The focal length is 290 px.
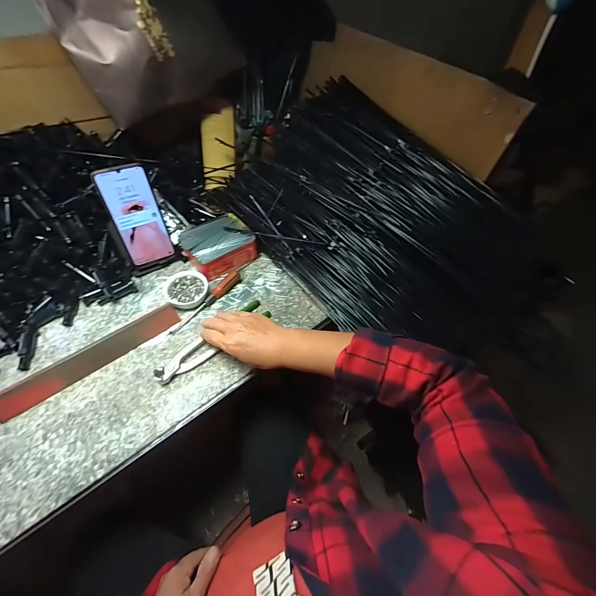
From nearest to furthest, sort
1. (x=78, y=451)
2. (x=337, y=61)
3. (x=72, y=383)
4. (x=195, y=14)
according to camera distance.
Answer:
1. (x=78, y=451)
2. (x=72, y=383)
3. (x=195, y=14)
4. (x=337, y=61)

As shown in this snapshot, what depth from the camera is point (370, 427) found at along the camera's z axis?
3.602 ft

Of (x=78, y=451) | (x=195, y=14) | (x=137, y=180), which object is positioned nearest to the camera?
(x=78, y=451)

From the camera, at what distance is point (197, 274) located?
535 mm

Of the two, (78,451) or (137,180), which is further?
(137,180)

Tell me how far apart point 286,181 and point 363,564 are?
56.9cm

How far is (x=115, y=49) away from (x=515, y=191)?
770mm

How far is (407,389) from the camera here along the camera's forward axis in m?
0.32

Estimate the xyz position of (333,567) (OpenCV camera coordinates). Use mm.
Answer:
(29, 219, 239)

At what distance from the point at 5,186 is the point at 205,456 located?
80.4 centimetres

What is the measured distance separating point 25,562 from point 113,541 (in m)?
0.17

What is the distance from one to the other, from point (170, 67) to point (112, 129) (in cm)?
21.0

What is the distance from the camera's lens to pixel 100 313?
1.672 ft

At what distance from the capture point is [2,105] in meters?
0.53

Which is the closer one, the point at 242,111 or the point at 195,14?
the point at 195,14

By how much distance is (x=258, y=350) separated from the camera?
15.62 inches

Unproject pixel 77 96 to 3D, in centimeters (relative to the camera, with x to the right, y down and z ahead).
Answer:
(-45.3, -41.3, 60.2)

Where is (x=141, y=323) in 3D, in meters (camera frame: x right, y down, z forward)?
(-0.260, 0.042, 0.488)

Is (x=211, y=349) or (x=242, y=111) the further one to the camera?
(x=242, y=111)

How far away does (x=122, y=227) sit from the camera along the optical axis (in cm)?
49.7

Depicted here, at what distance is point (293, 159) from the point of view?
1.918 feet

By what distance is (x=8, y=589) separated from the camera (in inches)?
20.43

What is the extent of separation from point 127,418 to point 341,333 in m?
0.32
